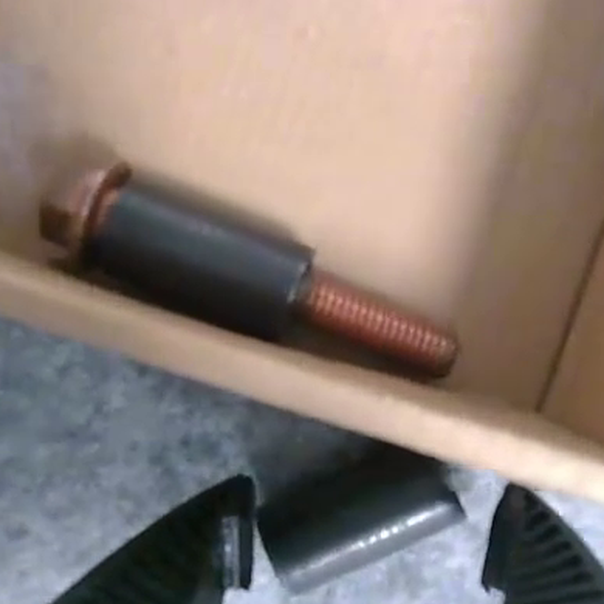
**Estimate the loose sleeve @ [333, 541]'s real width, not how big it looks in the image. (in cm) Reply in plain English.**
The true width of the loose sleeve @ [333, 541] is 1.9 centimetres.

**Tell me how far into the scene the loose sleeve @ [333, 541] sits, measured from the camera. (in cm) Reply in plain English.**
The loose sleeve @ [333, 541] lies at roughly 12.5 centimetres from the camera.

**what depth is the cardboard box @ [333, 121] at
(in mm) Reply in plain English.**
In camera coordinates, the cardboard box @ [333, 121] has a depth of 132 millimetres.

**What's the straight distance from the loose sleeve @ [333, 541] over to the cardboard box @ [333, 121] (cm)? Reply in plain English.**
Measured point to point, the loose sleeve @ [333, 541] and the cardboard box @ [333, 121] are 7.8 centimetres apart.

